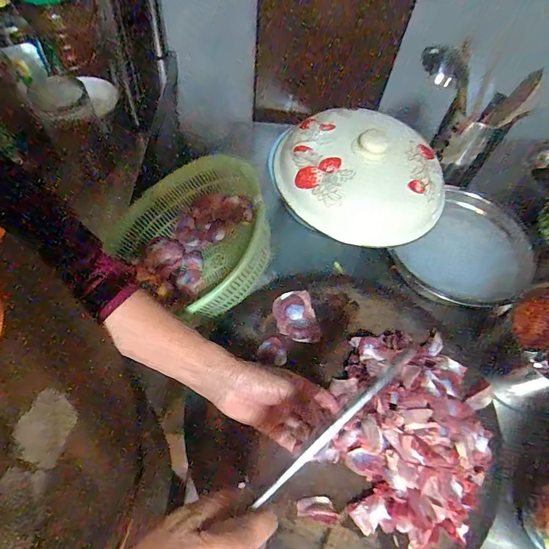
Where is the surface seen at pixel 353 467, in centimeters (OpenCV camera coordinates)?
(9.1, 22.4, 41.9)

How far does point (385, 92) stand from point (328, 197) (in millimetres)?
219

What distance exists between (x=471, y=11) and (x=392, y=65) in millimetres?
124

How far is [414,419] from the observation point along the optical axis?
0.403 metres

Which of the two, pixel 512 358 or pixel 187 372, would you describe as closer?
pixel 187 372

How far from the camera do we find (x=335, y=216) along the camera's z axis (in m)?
0.534

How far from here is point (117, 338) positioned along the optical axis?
1.161ft

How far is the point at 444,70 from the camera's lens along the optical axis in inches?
20.43

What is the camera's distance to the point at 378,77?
576 millimetres

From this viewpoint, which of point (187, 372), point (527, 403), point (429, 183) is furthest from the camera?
point (429, 183)

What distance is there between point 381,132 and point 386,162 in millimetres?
59

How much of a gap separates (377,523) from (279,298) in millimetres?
292

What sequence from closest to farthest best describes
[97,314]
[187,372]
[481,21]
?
[97,314] → [187,372] → [481,21]

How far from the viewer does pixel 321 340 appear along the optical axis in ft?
1.641

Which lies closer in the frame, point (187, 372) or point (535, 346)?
point (187, 372)

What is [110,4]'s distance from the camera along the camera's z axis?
1.800 feet

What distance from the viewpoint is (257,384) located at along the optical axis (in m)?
0.379

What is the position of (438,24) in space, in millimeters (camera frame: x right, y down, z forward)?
(181, -276, 438)

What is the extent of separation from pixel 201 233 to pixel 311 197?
19.6 centimetres

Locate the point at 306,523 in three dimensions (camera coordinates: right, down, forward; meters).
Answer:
(0.034, 0.272, 0.390)

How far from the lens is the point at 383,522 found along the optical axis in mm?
396

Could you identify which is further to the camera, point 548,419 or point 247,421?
point 548,419

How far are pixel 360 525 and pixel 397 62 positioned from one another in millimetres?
587
